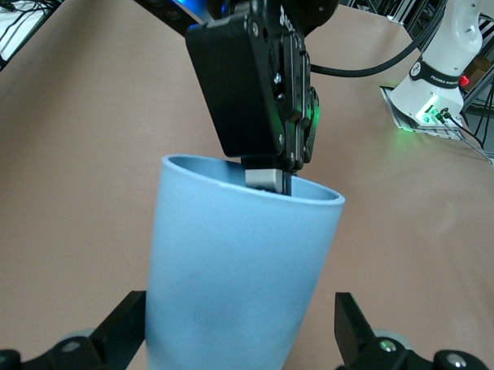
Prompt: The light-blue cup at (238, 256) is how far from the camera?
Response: Approx. 125mm.

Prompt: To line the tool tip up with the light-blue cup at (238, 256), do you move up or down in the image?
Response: Up.

